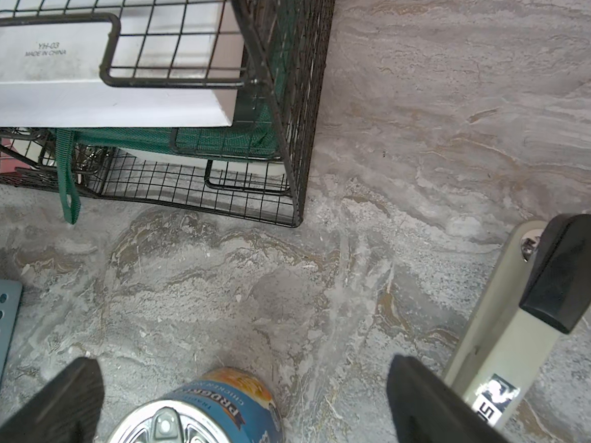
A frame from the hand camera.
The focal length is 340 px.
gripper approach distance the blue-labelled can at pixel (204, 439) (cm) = 3.9
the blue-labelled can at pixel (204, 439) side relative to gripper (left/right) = left
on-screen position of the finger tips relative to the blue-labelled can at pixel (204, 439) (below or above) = above
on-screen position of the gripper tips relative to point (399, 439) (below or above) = above
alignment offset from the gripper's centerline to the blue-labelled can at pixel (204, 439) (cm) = 2.3 left, then 10.3 down
